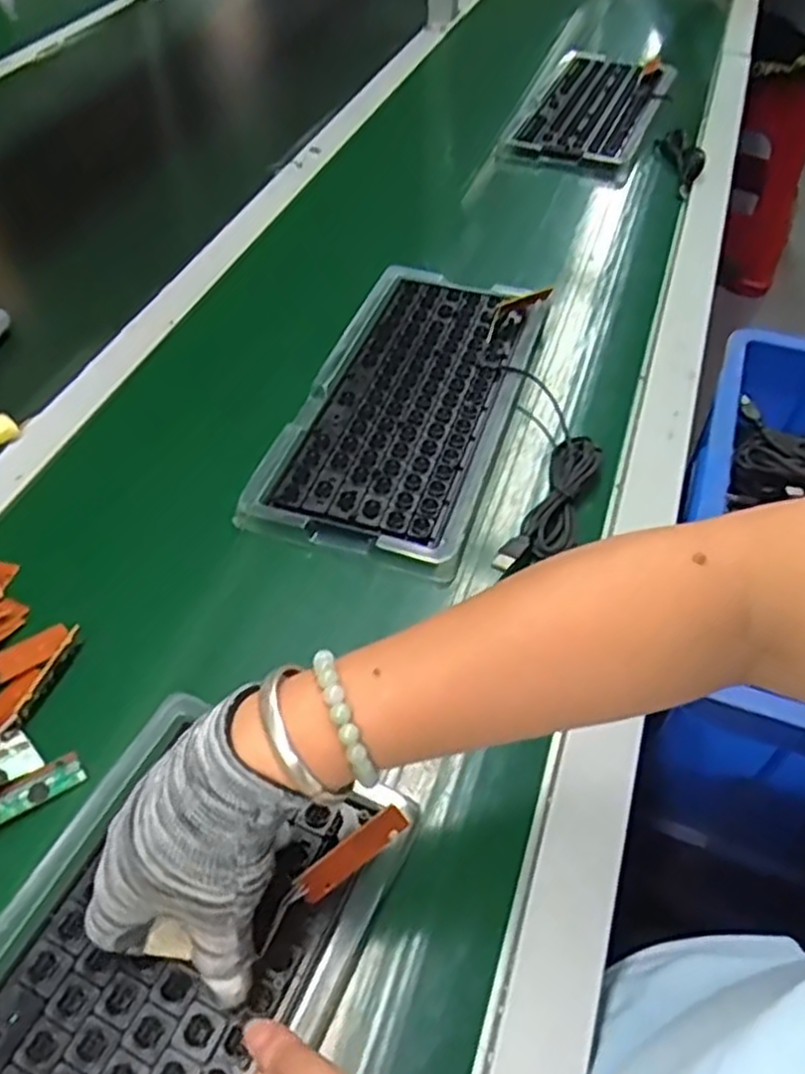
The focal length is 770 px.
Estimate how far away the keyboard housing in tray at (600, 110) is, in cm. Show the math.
Edge pixels: (658, 59), (600, 178)
True size ≈ 17.1 cm
Size in the image = sqrt((658 - 600)^2 + (178 - 59)^2) = 132 px
Depth = focal length * true size / size in the image = 770 * 17.1 / 132 = 99.8 cm
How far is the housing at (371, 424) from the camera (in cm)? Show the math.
Edge pixels: (439, 276), (343, 546)
True size ≈ 22.6 cm
Size in the image = sqrt((439 - 343)^2 + (546 - 276)^2) = 287 px
Depth = focal length * true size / size in the image = 770 * 22.6 / 287 = 60.6 cm
